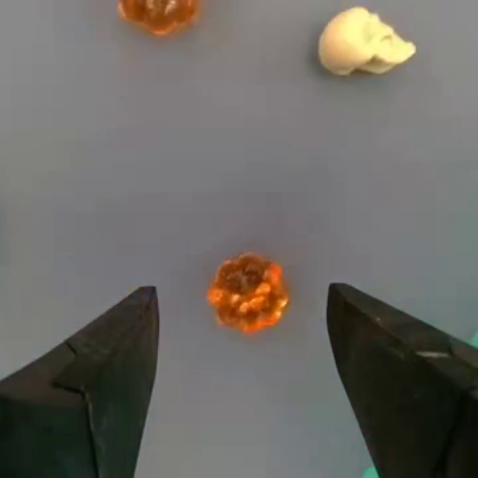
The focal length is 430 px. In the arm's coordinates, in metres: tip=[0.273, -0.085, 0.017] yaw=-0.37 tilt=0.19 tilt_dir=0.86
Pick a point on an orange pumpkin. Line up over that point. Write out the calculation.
Orange pumpkin: pixel (248, 292)
Spot straight below the gripper: (230, 288)
Offset right in the image ≈ 0.006 m
Offset up in the image ≈ -0.001 m
Image right, in the arm's axes = (cos(yaw), sin(yaw)) = (cos(-0.37), sin(-0.37)) = (0.932, -0.362)
Image up, in the arm's axes = (-sin(yaw), cos(yaw)) = (0.362, 0.932)
Move = offset right × image right + offset up × image up = 0.006 × (0.932, -0.362) + (-0.001) × (0.362, 0.932) = (0.005, -0.003) m
Goal = tip + move = (0.273, -0.085) + (0.005, -0.003) = (0.278, -0.088) m
Distance to move = √(0.005² + (-0.003)²) = 0.006 m
Lined up already (within 0.02 m)? 0.006 < 0.02, so yes
